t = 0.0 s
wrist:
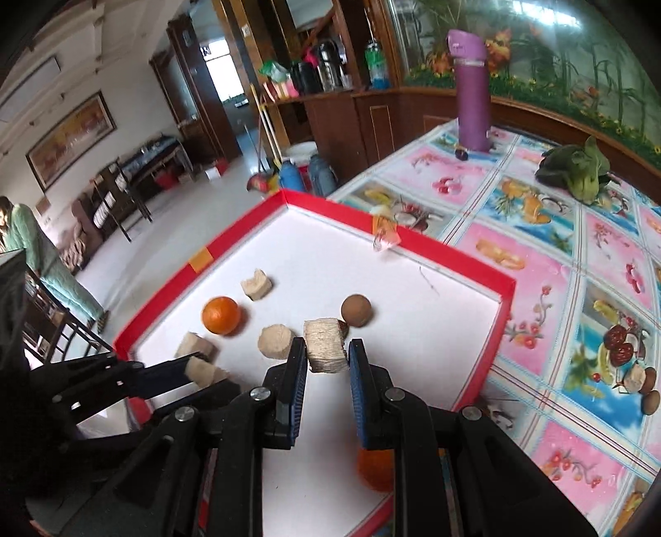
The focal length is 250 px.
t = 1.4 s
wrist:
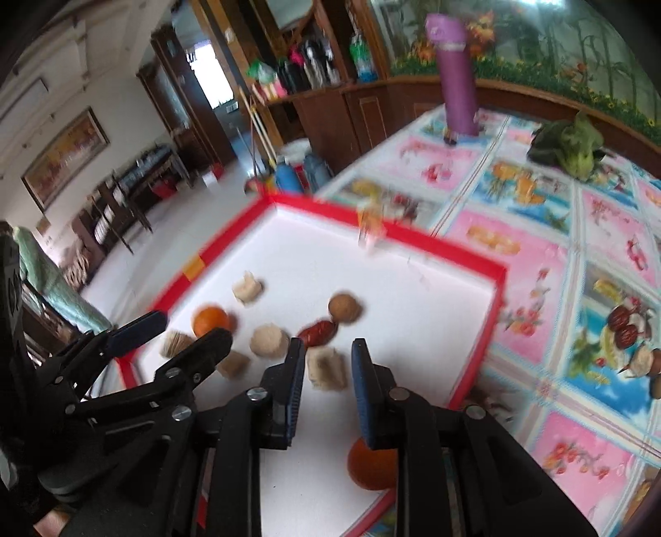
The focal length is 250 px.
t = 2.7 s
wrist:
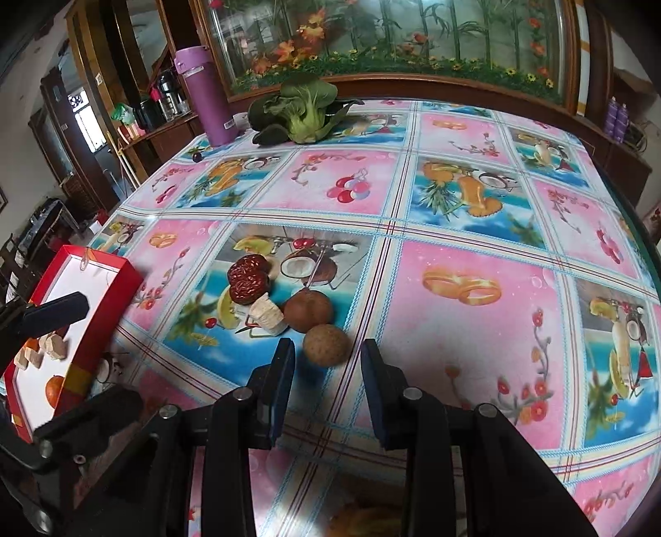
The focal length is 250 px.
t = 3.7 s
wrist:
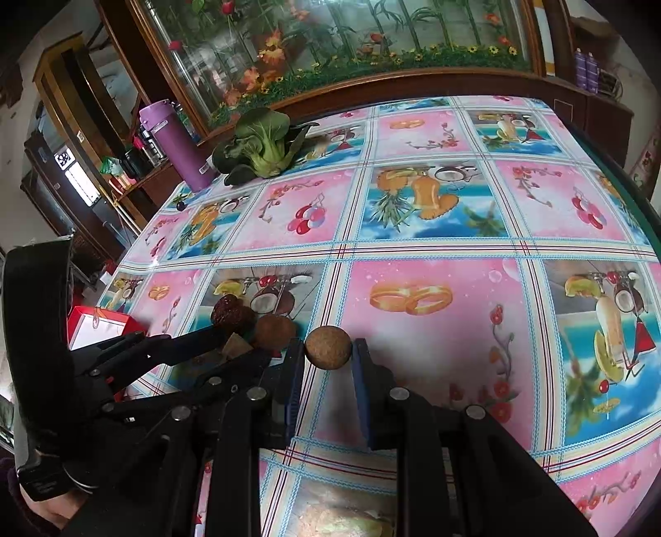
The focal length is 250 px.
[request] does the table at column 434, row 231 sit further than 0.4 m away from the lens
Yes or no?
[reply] no
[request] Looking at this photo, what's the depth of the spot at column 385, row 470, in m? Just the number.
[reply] 0.101
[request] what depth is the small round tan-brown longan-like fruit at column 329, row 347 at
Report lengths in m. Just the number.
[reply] 0.116
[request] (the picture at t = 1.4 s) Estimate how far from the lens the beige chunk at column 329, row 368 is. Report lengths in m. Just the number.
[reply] 0.151
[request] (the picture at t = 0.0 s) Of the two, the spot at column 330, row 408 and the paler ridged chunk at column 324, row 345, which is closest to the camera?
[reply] paler ridged chunk at column 324, row 345
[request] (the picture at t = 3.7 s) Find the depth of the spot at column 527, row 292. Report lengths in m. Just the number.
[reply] 0.129
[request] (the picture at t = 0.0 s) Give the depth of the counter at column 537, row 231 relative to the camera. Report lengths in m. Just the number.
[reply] 0.208
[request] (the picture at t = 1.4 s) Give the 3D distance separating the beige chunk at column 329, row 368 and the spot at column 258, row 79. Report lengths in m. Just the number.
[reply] 1.973
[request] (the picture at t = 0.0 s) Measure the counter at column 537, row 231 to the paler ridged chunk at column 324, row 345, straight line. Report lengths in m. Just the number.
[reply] 0.266
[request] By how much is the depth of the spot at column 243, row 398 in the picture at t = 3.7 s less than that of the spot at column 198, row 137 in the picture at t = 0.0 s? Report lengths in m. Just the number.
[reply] 3.009
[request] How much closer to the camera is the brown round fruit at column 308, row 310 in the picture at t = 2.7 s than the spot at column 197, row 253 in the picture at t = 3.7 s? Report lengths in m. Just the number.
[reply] 0.158
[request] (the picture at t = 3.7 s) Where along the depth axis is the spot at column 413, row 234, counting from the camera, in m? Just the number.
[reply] 0.192
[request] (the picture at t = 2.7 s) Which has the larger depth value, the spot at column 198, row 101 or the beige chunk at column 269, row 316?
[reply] spot at column 198, row 101
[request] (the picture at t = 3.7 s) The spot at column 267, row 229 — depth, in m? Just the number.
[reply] 0.265
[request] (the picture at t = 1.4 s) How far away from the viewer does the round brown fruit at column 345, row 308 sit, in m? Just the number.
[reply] 0.171
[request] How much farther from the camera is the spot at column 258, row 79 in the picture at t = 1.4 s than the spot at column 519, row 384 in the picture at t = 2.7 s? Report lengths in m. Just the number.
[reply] 1.251
